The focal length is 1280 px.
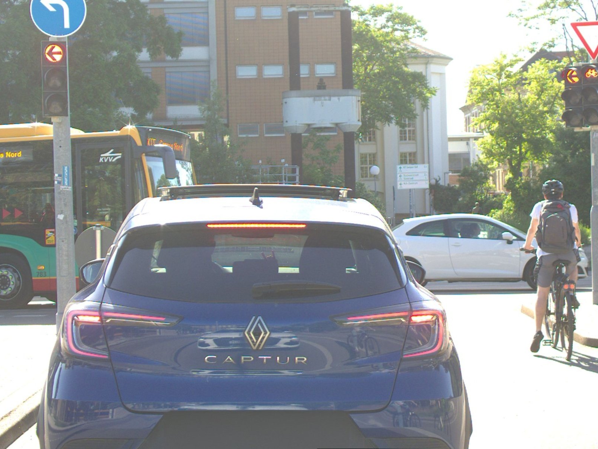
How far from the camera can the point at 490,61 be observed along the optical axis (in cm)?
7822

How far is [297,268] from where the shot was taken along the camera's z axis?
16.4 ft

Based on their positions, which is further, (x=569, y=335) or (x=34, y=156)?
(x=34, y=156)

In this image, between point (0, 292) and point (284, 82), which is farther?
point (284, 82)

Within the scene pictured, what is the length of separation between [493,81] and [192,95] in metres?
18.7

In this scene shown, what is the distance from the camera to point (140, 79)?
54926 millimetres

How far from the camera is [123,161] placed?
20765 mm

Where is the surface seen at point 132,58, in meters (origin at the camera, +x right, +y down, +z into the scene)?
(-7.07, -6.98, 54.31)

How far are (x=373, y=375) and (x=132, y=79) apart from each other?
50.8m

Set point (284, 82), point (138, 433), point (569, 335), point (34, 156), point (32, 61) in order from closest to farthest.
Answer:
point (138, 433), point (569, 335), point (34, 156), point (32, 61), point (284, 82)

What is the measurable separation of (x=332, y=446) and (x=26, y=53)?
173 ft

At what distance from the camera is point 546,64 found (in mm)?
78110

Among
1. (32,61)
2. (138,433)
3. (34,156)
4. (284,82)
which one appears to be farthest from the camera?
(284,82)

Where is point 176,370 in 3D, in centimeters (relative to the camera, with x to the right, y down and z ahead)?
(-47, 55, 489)

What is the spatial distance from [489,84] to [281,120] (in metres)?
13.1

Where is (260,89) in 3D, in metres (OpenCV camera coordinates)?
(-2.41, -8.29, 79.45)

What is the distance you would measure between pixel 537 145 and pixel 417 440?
75.0 metres

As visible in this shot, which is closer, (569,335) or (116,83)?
(569,335)

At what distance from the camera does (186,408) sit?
485 centimetres

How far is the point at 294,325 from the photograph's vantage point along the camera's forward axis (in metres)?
4.90

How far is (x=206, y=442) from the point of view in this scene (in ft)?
16.0

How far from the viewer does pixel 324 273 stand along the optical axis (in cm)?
491

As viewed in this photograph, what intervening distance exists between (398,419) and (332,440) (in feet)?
0.91
